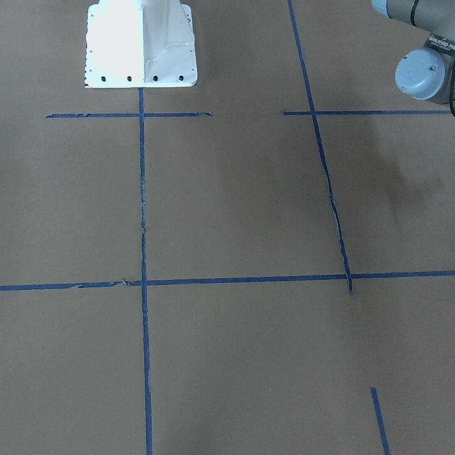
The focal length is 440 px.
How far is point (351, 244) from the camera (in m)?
0.887
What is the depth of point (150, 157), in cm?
95.4
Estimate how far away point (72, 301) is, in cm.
81.6
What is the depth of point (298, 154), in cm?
97.3
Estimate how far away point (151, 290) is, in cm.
82.7
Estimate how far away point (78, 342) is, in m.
0.784
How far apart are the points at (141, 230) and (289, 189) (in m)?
0.329
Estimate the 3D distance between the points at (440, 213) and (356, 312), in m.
0.304
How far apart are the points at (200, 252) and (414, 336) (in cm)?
42.6
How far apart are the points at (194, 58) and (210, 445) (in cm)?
84.2
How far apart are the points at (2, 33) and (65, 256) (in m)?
0.615
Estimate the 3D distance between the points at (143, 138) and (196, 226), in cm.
23.9
